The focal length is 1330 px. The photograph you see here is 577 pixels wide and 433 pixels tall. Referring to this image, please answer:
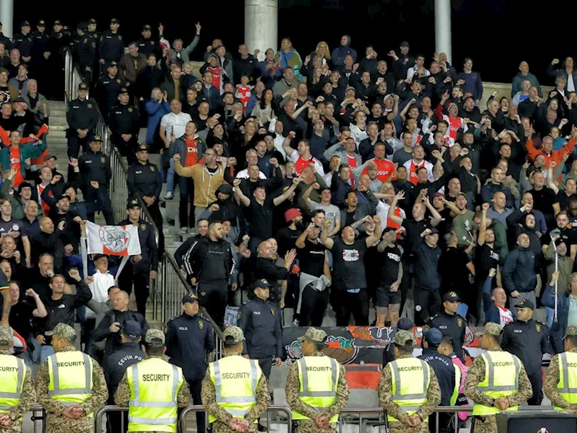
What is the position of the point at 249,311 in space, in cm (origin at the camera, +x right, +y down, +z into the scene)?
(-45, 110, 1542)

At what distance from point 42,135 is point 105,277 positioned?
183 inches

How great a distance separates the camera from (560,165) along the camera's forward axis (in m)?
22.3

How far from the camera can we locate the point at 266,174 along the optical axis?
19779mm

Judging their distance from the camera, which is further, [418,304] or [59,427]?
[418,304]

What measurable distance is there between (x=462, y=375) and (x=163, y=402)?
188 inches

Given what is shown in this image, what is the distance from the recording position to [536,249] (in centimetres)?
1919

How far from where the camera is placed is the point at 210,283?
675 inches

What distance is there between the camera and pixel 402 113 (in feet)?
74.5

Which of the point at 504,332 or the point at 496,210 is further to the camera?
the point at 496,210

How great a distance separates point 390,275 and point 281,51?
27.5 feet

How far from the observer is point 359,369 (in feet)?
56.0

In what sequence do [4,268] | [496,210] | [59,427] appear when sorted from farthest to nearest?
[496,210] → [4,268] → [59,427]

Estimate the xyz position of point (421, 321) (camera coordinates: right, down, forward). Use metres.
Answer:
(1.85, 1.47, 18.58)

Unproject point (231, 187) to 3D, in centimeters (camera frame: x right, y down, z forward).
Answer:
(-80, -40, 1871)

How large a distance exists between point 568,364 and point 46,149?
33.0ft

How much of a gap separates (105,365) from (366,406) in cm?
401

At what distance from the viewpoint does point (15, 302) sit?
1589 cm

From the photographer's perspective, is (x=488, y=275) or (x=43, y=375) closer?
(x=43, y=375)

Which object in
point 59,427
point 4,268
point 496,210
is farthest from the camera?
point 496,210

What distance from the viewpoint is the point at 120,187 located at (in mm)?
20553

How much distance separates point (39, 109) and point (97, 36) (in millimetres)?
2909

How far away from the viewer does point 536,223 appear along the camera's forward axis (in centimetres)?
1976
